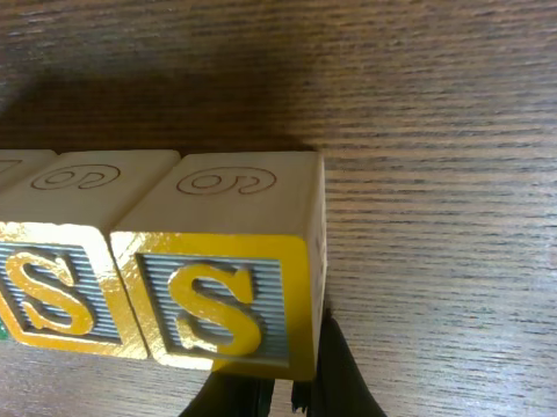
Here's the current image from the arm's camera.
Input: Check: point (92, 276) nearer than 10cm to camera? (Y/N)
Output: Y.
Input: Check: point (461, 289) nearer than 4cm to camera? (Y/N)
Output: N.
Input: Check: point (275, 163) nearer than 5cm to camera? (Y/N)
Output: N.
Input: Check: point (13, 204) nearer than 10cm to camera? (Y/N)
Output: Y.
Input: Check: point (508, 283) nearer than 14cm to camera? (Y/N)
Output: Y.
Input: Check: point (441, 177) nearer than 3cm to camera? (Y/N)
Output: N.
